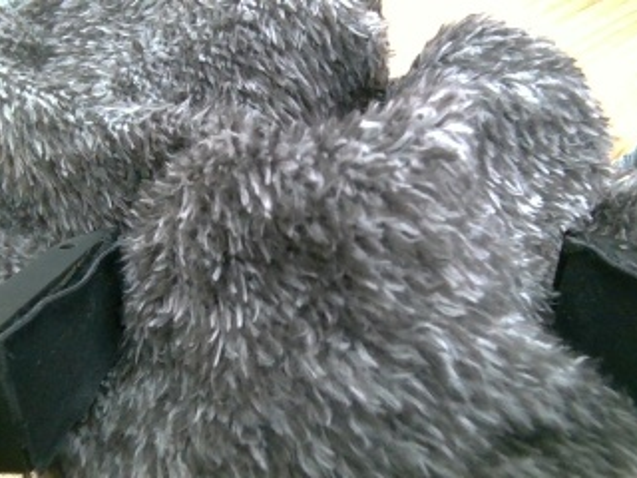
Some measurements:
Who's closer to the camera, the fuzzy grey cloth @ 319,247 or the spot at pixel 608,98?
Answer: It's the fuzzy grey cloth @ 319,247.
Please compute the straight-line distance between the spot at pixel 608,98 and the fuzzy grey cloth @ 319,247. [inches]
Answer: Estimated: 5.6 inches.
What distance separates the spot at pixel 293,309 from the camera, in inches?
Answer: I'd estimate 2.6 inches.
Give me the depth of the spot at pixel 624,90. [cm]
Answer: I'd say 15.9 centimetres.
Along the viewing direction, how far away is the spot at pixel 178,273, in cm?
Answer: Maybe 7.0 centimetres.
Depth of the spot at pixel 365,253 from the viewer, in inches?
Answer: 2.6 inches from the camera.
